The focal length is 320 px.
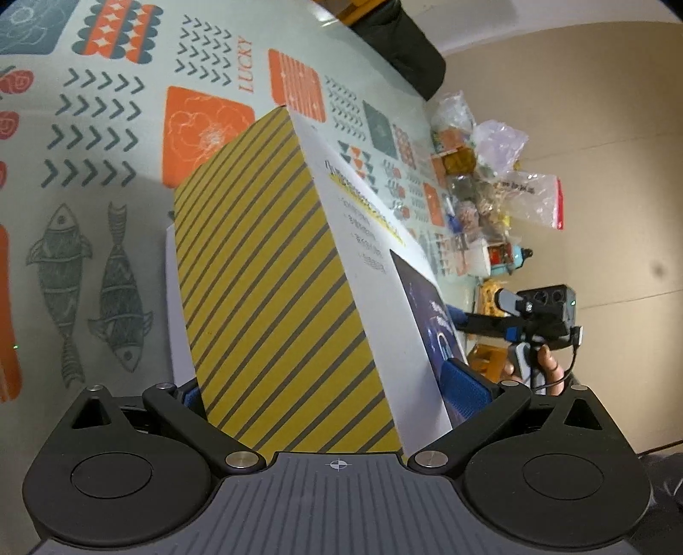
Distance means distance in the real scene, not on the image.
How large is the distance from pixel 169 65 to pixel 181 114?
0.191 feet

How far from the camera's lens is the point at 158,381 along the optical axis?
188mm

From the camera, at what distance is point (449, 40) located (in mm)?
987

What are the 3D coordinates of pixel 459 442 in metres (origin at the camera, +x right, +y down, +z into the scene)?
(0.029, 0.035, 0.066)

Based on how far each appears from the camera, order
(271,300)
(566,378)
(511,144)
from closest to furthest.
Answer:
1. (271,300)
2. (566,378)
3. (511,144)

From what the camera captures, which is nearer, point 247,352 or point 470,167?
point 247,352

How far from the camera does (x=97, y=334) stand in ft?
0.518

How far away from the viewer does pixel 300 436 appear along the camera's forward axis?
9.9cm

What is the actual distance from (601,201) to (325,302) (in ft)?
3.552

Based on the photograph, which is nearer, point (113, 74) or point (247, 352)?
point (247, 352)

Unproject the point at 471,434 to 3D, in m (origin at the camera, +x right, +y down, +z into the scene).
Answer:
(0.033, 0.035, 0.069)

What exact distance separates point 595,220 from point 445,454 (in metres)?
1.074

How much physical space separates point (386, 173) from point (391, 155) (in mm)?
61

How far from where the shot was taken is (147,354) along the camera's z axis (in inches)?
7.29

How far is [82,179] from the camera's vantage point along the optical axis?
153 mm

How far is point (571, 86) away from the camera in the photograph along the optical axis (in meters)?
0.705

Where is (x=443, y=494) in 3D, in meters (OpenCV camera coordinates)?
(0.020, 0.038, 0.049)

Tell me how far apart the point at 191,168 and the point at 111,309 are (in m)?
0.130

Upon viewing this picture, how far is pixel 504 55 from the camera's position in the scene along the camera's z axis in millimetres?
846

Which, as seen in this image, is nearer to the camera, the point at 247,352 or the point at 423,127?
the point at 247,352

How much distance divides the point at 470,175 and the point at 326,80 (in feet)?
1.846

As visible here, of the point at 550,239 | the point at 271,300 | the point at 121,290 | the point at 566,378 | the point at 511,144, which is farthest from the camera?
the point at 550,239

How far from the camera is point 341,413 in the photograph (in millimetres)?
96
